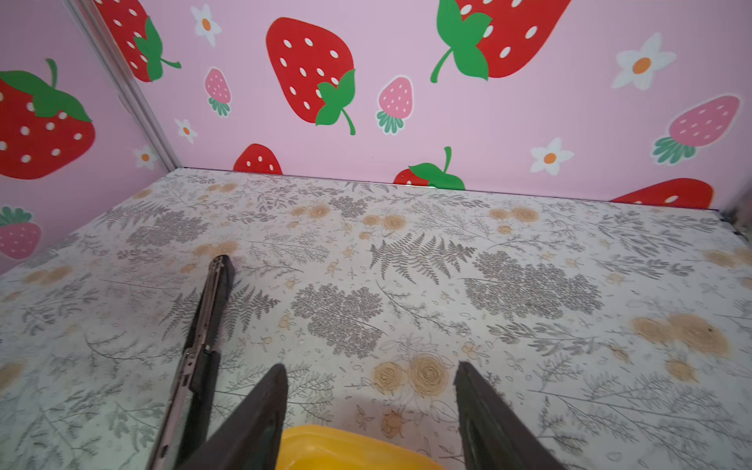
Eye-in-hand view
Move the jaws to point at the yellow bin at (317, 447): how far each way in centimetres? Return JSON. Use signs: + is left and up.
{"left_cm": 3.8, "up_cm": -13.1}
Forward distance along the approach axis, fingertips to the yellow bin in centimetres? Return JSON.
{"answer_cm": 4.2}
